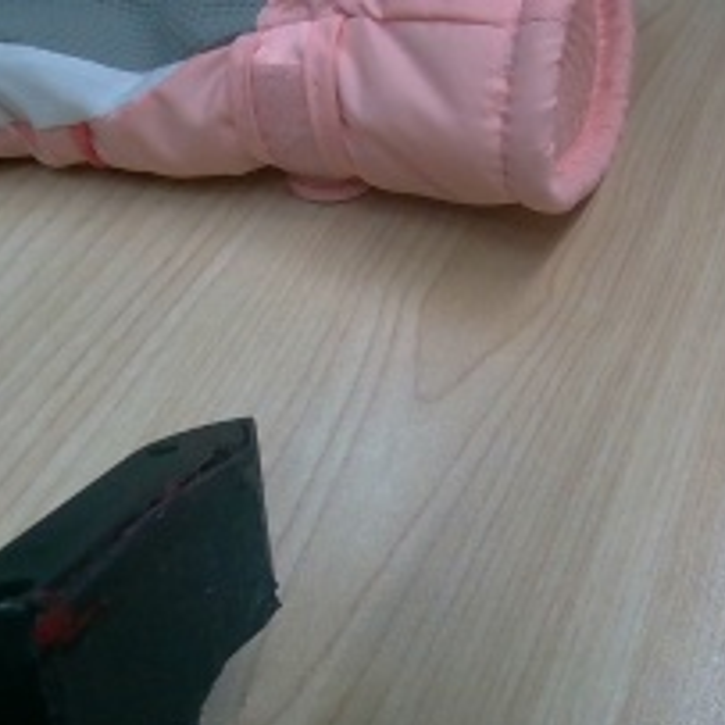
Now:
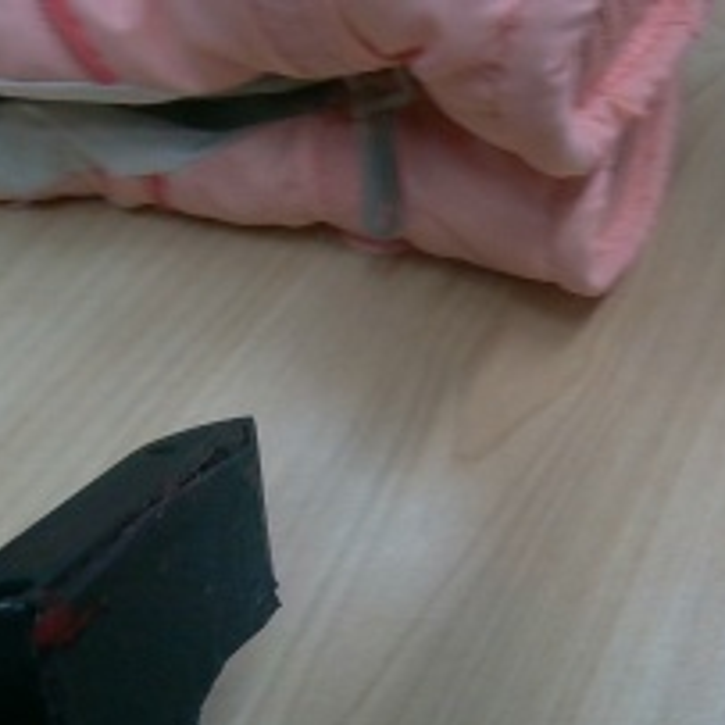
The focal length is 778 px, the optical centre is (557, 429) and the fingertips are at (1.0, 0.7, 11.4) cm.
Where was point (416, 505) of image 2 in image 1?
[375, 449]
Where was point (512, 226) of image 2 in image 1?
[470, 148]
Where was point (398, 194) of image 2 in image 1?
[345, 122]
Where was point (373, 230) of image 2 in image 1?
[320, 169]
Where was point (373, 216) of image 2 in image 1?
[319, 151]
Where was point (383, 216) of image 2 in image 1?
[331, 150]
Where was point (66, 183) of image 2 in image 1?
out of view
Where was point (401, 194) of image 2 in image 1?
[348, 121]
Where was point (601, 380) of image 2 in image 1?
[565, 311]
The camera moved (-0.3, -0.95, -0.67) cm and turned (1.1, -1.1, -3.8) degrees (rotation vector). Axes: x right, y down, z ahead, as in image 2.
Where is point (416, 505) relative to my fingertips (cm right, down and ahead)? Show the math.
In image 1: (375, 449)
Lens distortion: small
With the camera's turn undone = (375, 449) rotated by (-1.1, 1.1, 3.8) degrees = (389, 452)
Disparity in y = 452 - 505 = -53 px
Pixels from centre = 452 - 429 = 23 px
Depth = (focal length * move down - pixels from centre * move ahead) / disparity = (778 * (-0.95) - 23 * (-0.67)) / (-53) = (-739.1 - (-15.41)) / (-53) = -723.69 / (-53) = 13.7 cm
Right of the camera = (x - centre x) * depth / focal length = (416 - 557) * 13.7 / 778 = -2.5 cm
Down from the camera = (y - centre y) * depth / focal length = (505 - 429) * 13.7 / 778 = 1.3 cm
From the fingertips = (right, down, depth) - fingertips = (-2.5, 1.3, 13.7) - (1.0, 0.7, 11.4) = (-3.5, 0.6, 2.3) cm
Between the fingers? no
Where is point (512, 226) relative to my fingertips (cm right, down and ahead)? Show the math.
In image 1: (470, 148)
Lens distortion: small
With the camera's turn undone = (470, 148) rotated by (-1.1, 1.1, 3.8) degrees = (504, 161)
Disparity in y = 161 - 226 = -65 px
Pixels from centre = 161 - 429 = -268 px
Depth = (focal length * move down - pixels from centre * move ahead) / disparity = (778 * (-0.95) - (-268) * (-0.67)) / (-65) = (-739.1 - 179.56) / (-65) = -918.66 / (-65) = 14.1 cm
Right of the camera = (x - centre x) * depth / focal length = (512 - 557) * 14.1 / 778 = -0.8 cm
Down from the camera = (y - centre y) * depth / focal length = (226 - 429) * 14.1 / 778 = -3.7 cm
From the fingertips = (right, down, depth) - fingertips = (-0.8, -3.7, 14.1) - (1.0, 0.7, 11.4) = (-1.8, -4.4, 2.7) cm
Between the fingers? no
